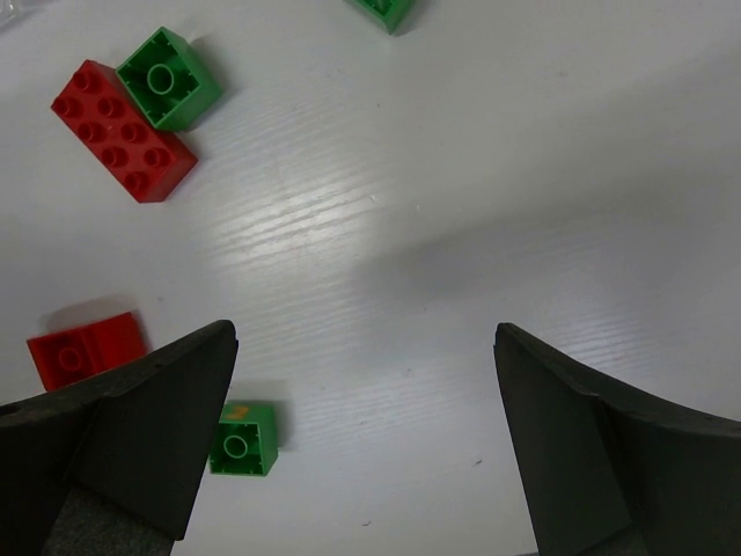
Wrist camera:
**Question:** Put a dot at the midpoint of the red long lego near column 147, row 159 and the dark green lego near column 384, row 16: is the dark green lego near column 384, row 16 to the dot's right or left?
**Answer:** Right.

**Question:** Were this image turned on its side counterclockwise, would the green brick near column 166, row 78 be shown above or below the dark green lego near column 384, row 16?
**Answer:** Below.

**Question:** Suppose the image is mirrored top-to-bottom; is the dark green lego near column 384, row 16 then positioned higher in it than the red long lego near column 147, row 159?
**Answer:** No.

